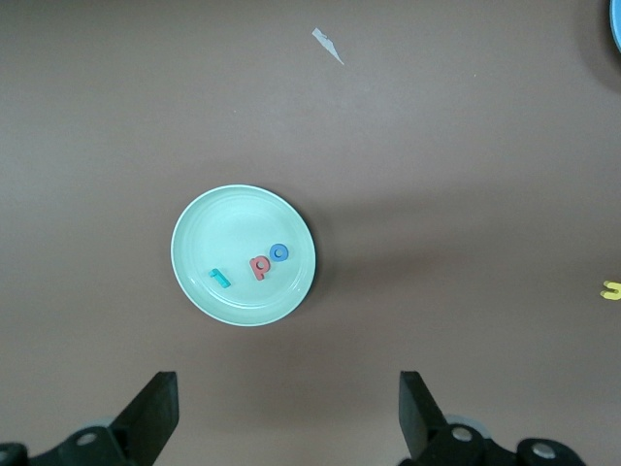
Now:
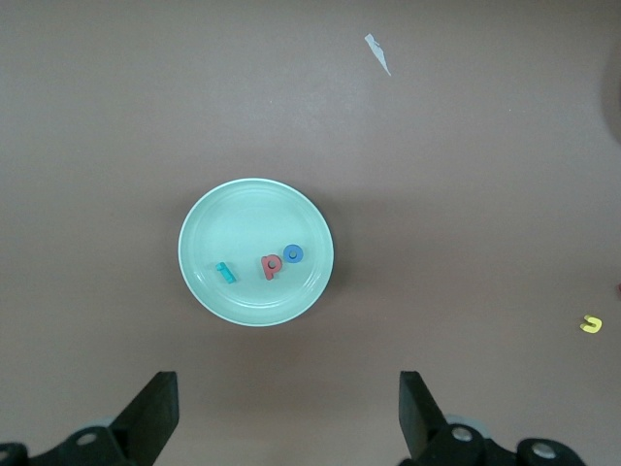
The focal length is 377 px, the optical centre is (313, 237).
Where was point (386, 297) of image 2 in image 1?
[378, 286]
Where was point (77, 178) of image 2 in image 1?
[81, 207]
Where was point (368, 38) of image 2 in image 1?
[315, 32]
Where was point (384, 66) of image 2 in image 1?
[336, 56]
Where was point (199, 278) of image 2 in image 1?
[195, 285]
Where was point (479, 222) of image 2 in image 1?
[464, 198]
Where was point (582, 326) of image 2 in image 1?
[602, 293]
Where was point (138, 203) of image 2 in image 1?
[134, 223]
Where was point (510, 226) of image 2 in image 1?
[499, 197]
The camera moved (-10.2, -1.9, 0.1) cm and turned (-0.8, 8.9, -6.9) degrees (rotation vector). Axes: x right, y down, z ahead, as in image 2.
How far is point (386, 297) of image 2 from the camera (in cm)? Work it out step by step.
Match in image 1: (378, 286)
Lens distortion: small
Corrected for the turn = (378, 286) rotated by (0.8, -8.9, 6.9) degrees = (313, 284)
Shift in x = 313 - 386 = -73 px
Pixels from centre = 313 - 313 = 0 px
Depth = (focal length * move right - pixels from centre * move ahead) / shift = (377 * (-10.2) - 0 * 0.1) / (-73) = (-3845.4 - 0) / (-73) = -3845.4 / (-73) = 52.7 cm
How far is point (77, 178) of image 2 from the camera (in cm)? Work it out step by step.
Match in image 1: (81, 207)
Lens distortion: small
Corrected for the turn = (81, 207) rotated by (0.8, -8.9, 6.9) degrees = (-3, 163)
Shift in x = -3 - 77 = -80 px
Pixels from centre = -3 - 313 = -316 px
Depth = (focal length * move right - pixels from centre * move ahead) / shift = (377 * (-10.2) - (-316) * 0.1) / (-80) = (-3845.4 - (-31.6)) / (-80) = -3813.8 / (-80) = 47.7 cm
